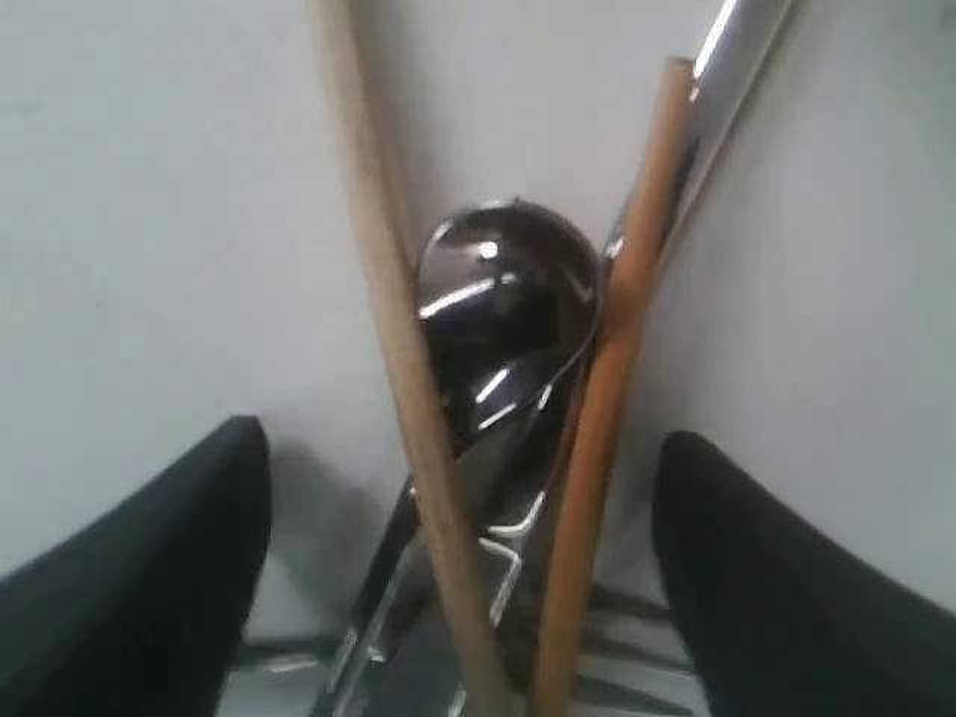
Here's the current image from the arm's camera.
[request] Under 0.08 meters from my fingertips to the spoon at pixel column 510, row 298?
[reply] Yes.
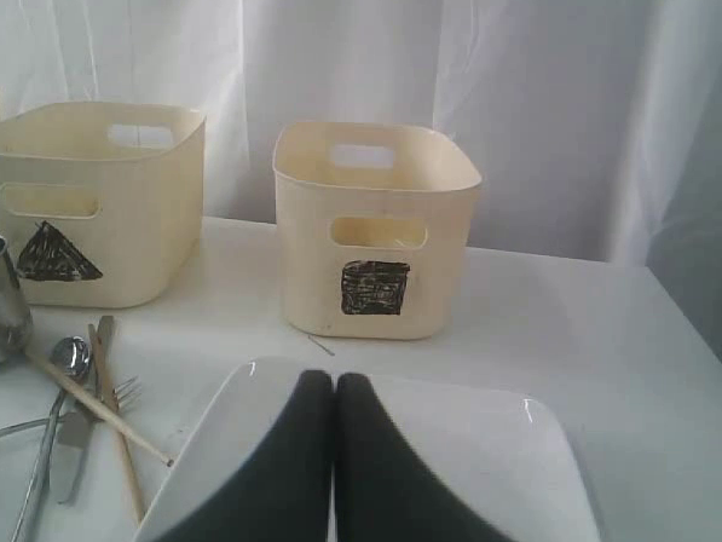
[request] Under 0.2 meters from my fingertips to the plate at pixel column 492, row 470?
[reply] No.
